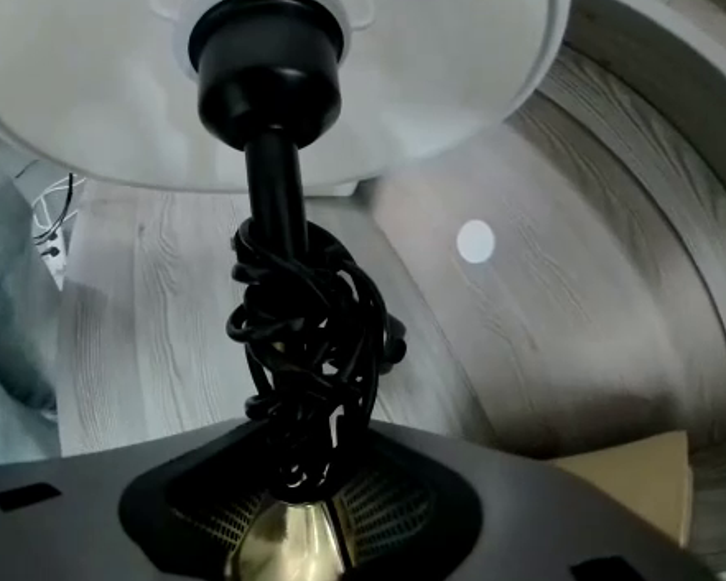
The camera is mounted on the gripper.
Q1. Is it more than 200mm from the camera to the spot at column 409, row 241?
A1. yep

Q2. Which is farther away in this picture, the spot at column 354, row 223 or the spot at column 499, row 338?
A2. the spot at column 354, row 223

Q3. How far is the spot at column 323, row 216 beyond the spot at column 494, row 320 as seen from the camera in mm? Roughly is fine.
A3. about 105mm

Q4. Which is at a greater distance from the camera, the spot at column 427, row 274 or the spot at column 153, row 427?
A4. the spot at column 427, row 274

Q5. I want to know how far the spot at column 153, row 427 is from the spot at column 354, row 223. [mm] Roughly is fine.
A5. about 387mm

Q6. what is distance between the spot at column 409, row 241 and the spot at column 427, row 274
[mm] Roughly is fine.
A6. about 58mm

